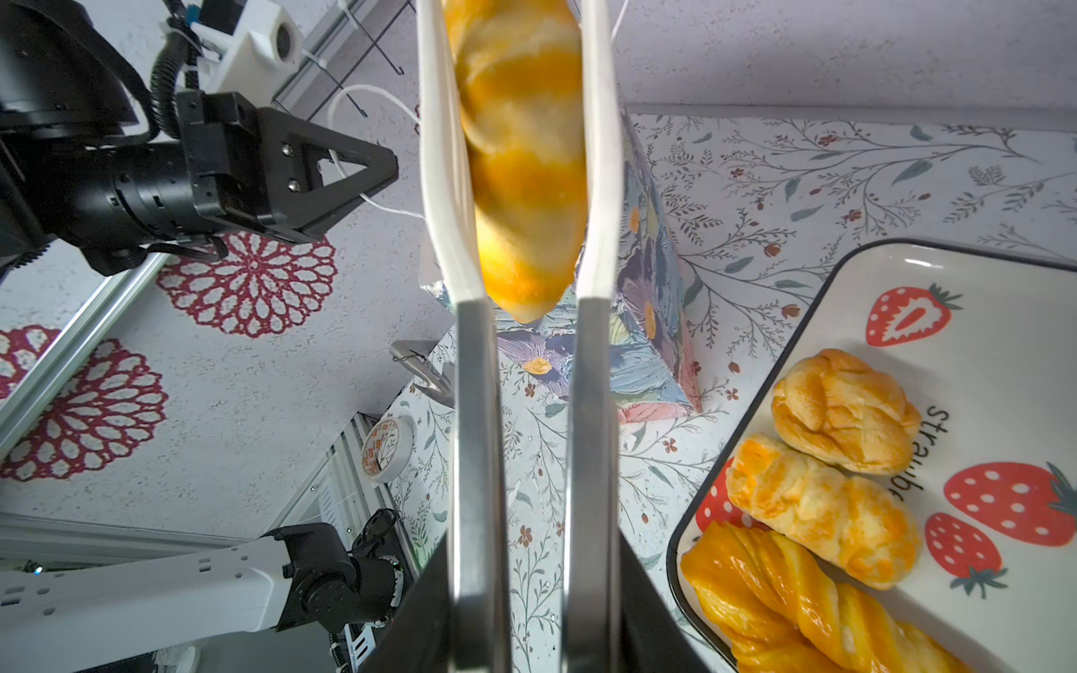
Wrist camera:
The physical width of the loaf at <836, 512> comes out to 5.4 centimeters.
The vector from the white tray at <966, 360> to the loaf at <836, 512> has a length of 15.8 centimeters.
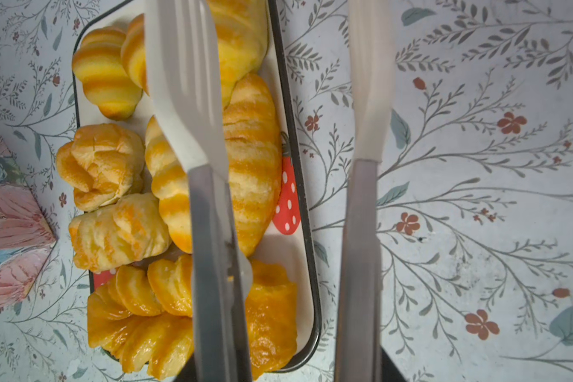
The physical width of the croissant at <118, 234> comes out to 5.5 centimeters.
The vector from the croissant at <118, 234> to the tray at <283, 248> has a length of 15.5 centimeters.
